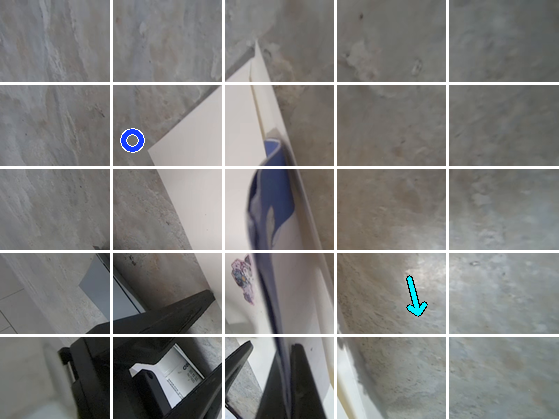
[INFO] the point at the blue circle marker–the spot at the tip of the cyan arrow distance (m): 0.21
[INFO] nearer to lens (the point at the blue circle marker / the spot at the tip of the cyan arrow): spot at the tip of the cyan arrow
